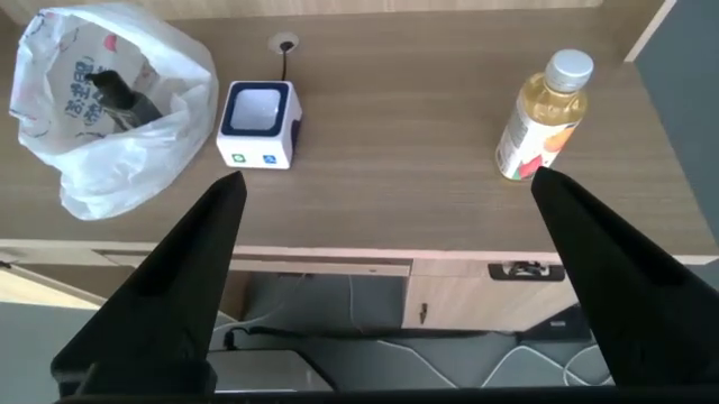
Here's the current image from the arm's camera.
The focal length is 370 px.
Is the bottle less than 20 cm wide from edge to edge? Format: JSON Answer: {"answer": true}
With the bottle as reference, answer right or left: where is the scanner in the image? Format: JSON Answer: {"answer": "left"}
